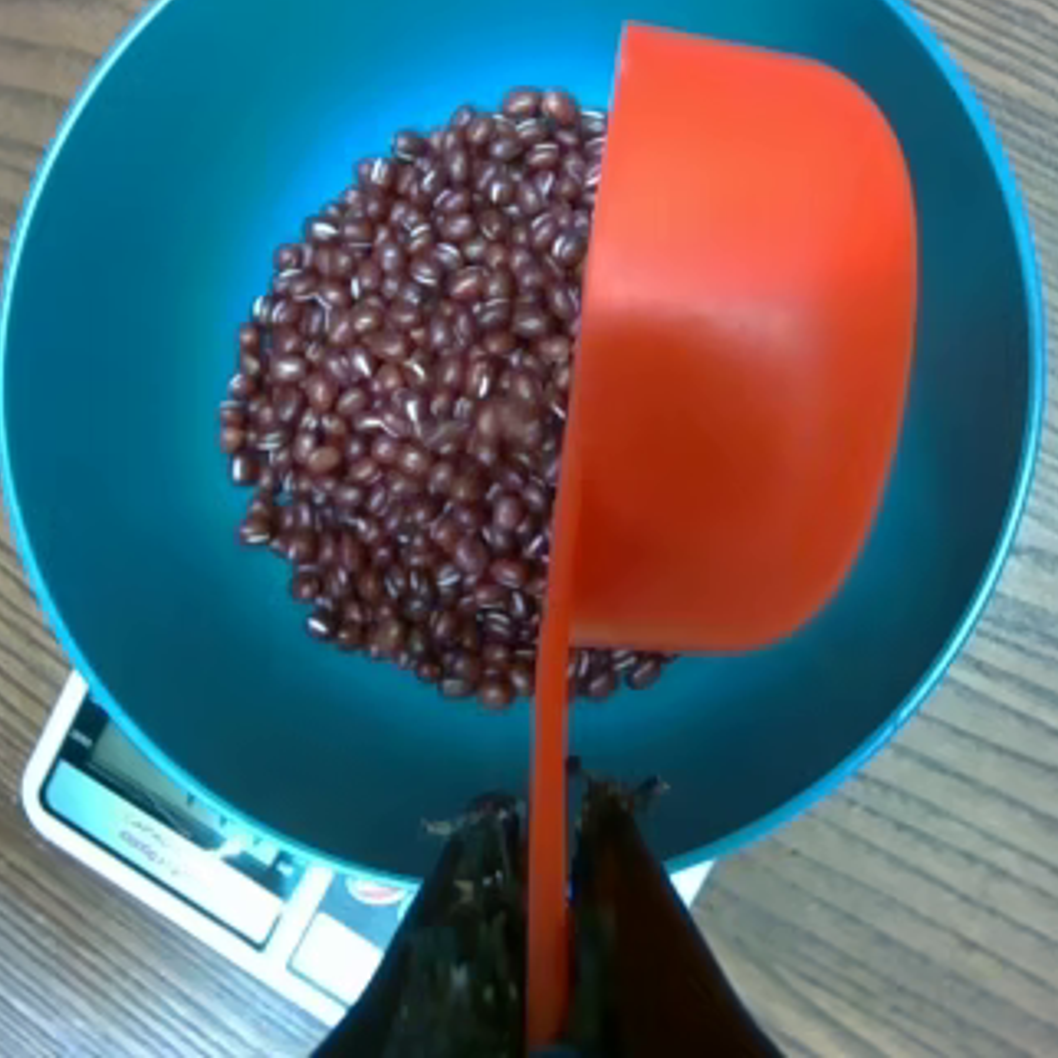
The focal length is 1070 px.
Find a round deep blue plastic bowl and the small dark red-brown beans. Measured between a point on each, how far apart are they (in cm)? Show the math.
Round deep blue plastic bowl: pixel (93, 303), depth ≈ 18.8 cm
Small dark red-brown beans: pixel (405, 438), depth ≈ 21.2 cm
Gap across the image ≈ 5.7 cm
Depth gap = 21.2 − 18.8 = 2.4 cm
Total distance = √(gap across the image² + depth gap²) = √(5.7² + 2.4²) = 6.2 cm
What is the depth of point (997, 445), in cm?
16.1
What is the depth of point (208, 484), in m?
0.214
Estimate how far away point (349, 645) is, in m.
0.215
